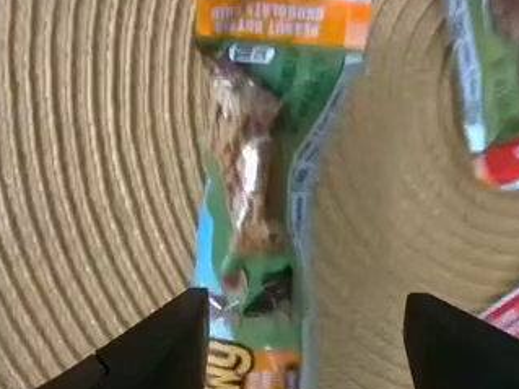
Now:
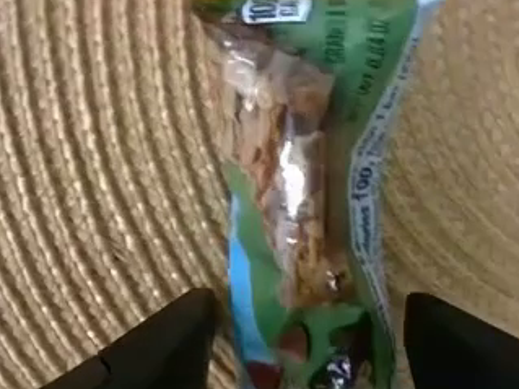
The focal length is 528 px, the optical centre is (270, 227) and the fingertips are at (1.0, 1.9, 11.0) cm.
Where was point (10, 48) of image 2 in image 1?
[64, 53]
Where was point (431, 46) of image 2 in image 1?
[362, 96]
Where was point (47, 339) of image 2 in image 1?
[55, 268]
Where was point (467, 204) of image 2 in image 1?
[375, 211]
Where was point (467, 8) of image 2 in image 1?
[390, 74]
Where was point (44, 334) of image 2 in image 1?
[53, 264]
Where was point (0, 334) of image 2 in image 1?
[20, 259]
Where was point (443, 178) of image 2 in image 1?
[359, 190]
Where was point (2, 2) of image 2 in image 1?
[64, 21]
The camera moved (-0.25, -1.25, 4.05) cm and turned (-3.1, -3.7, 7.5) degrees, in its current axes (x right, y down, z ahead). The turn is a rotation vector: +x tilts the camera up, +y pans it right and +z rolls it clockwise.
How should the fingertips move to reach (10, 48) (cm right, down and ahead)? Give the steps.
In image 1: (64, 53)
Lens distortion: small
With the camera's turn undone = (64, 53) rotated by (3.1, 3.7, -7.5) degrees = (77, 52)
Shift in x = 77 - 10 = 67 px
Pixels from centre = 77 - 270 = -193 px
Depth = (focal length * move right - pixels from centre * move ahead) / shift = (528 * (-0.25) - (-193) * 4.05) / 67 = (-132 - (-781.65)) / 67 = 649.65 / 67 = 9.7 cm
Right of the camera = (x - centre x) * depth / focal length = (10 - 270) * 9.7 / 528 = -4.8 cm
Down from the camera = (y - centre y) * depth / focal length = (48 - 227) * 9.7 / 528 = -3.3 cm
From the fingertips = (right, down, depth) - fingertips = (-4.8, -3.3, 9.7) - (1.0, 1.9, 11.0) = (-5.8, -5.2, -1.3) cm
Would closing now pinch that exact spot? no
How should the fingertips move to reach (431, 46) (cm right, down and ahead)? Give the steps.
In image 1: (362, 96)
Lens distortion: small
With the camera's turn undone = (362, 96) rotated by (3.1, 3.7, -7.5) degrees = (379, 50)
Shift in x = 379 - 431 = -52 px
Pixels from centre = 379 - 270 = 109 px
Depth = (focal length * move right - pixels from centre * move ahead) / shift = (528 * (-0.25) - 109 * 4.05) / (-52) = (-132 - 441.45) / (-52) = -573.45 / (-52) = 11.0 cm
Right of the camera = (x - centre x) * depth / focal length = (431 - 270) * 11.0 / 528 = 3.4 cm
Down from the camera = (y - centre y) * depth / focal length = (46 - 227) * 11.0 / 528 = -3.8 cm
From the fingertips = (right, down, depth) - fingertips = (3.4, -3.8, 11.0) - (1.0, 1.9, 11.0) = (2.4, -5.7, 0.0) cm
Would closing now pinch that exact spot? no
